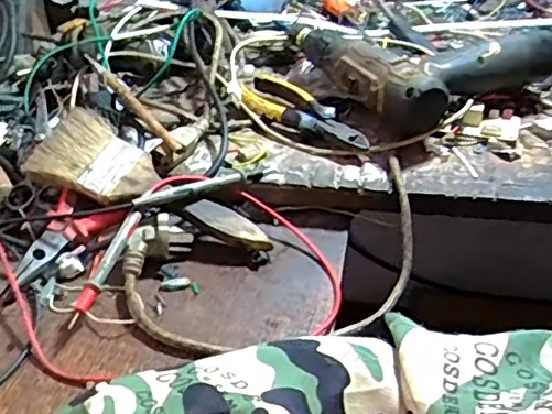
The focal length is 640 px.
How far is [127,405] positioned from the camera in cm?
28.3

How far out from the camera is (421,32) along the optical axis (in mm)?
805

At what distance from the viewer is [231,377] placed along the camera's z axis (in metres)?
0.308

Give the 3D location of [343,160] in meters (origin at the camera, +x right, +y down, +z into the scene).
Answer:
(0.057, -0.040, 0.550)

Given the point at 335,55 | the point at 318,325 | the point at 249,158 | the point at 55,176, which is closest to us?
the point at 318,325

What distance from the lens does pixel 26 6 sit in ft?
2.416

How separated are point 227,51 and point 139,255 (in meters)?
0.309

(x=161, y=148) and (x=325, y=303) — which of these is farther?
(x=161, y=148)

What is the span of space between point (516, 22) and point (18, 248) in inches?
25.64

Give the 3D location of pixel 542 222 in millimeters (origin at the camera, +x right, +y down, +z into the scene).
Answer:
(210, 13, 515)

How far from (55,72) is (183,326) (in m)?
0.375

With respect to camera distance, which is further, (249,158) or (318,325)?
(249,158)

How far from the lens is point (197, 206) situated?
0.497 m

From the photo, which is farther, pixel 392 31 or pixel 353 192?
pixel 392 31

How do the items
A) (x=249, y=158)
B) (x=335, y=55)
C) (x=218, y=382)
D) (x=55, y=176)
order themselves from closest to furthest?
(x=218, y=382)
(x=55, y=176)
(x=249, y=158)
(x=335, y=55)

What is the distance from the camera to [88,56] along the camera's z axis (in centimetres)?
63.3

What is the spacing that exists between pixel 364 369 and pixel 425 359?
0.031m

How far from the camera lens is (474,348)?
32.7 cm

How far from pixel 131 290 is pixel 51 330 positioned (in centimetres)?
6.0

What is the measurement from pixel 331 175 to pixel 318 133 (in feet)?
0.167

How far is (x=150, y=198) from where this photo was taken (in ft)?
1.549

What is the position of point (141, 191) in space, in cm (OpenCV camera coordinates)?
(-10.5, -1.2, 49.7)

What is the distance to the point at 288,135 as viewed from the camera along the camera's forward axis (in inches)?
22.96
